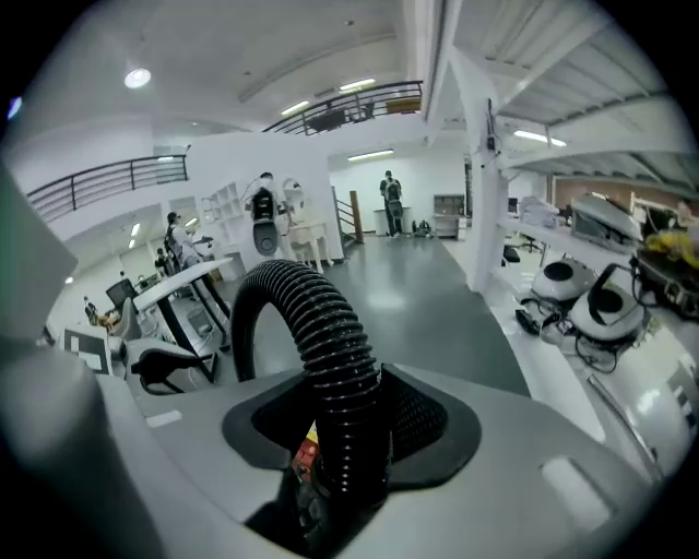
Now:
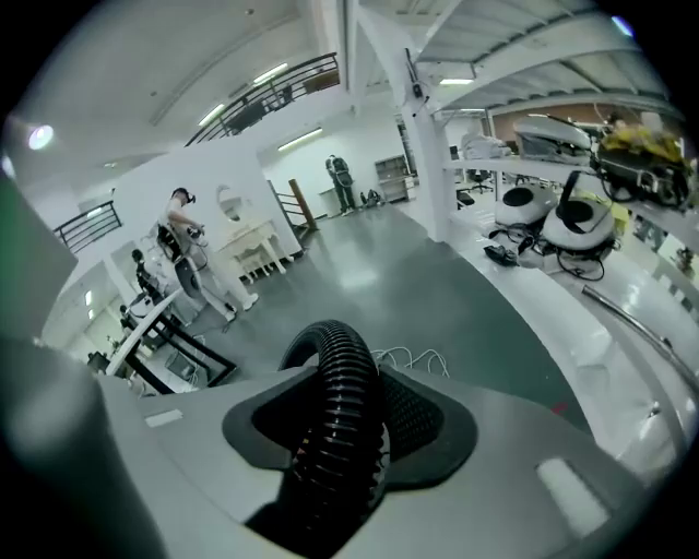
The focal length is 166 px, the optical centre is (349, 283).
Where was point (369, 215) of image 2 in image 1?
[415, 244]
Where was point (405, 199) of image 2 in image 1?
[454, 238]
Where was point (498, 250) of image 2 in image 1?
[527, 316]
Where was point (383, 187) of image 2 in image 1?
[437, 221]
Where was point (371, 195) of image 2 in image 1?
[423, 226]
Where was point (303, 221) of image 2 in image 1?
[352, 231]
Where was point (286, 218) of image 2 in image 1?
[338, 225]
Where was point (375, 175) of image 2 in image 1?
[431, 207]
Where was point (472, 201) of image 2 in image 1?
[517, 259]
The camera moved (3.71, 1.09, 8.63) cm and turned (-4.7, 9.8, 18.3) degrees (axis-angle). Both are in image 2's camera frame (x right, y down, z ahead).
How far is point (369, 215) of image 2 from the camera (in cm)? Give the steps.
In image 1: (415, 244)
Lens distortion: small
With the camera's turn undone = (415, 244) rotated by (4.7, -9.8, -18.3) degrees = (369, 217)
Disparity in y = 217 - 215 = 2 px, too small to triangulate
Depth ≈ 316.6 cm
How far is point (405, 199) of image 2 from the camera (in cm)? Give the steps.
In image 1: (454, 238)
Lens distortion: too large to triangulate
Depth ≈ 432.0 cm
